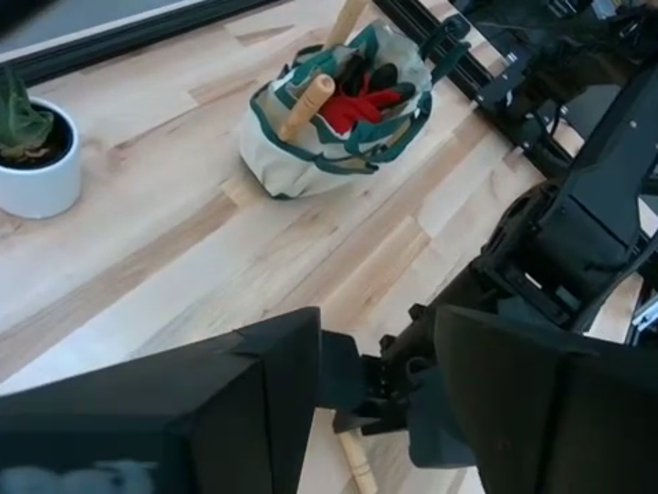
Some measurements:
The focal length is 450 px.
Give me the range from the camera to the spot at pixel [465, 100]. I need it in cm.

about 75.0 cm

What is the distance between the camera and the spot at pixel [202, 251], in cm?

about 45.1 cm

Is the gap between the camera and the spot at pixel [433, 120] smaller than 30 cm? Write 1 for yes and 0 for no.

0

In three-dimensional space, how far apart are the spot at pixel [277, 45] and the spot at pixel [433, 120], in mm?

about 260 mm

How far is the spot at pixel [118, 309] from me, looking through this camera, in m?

about 0.397 m

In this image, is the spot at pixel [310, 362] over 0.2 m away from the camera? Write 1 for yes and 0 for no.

0

